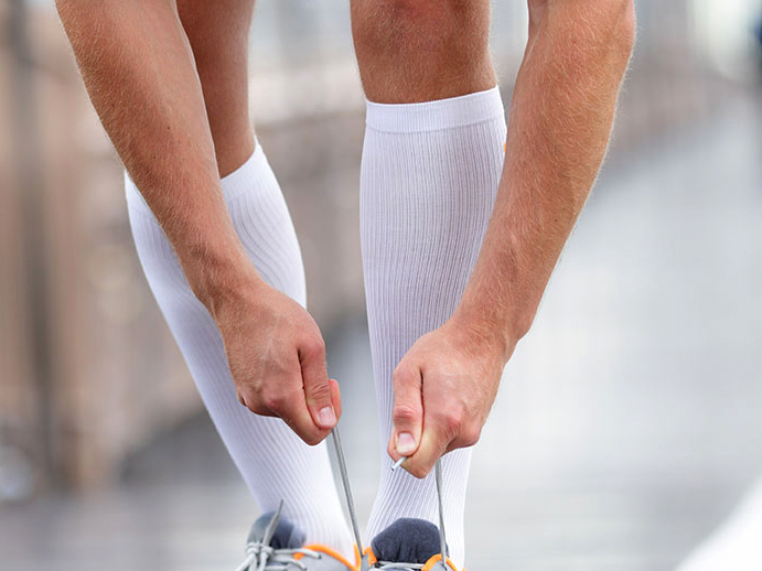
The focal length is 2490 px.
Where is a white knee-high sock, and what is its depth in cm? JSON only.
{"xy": [424, 260], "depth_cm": 205.5}
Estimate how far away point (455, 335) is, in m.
1.869
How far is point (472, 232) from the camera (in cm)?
205.5
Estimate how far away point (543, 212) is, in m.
1.883
